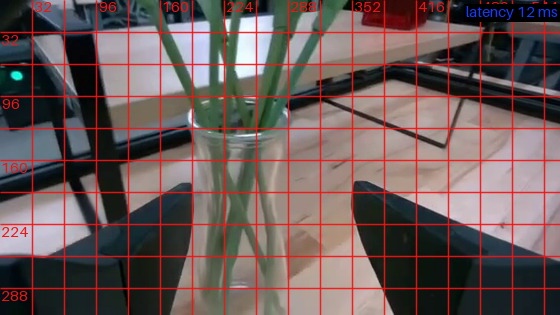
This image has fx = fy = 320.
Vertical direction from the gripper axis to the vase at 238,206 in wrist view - down
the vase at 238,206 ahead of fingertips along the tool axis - 3.0 cm
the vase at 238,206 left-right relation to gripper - left
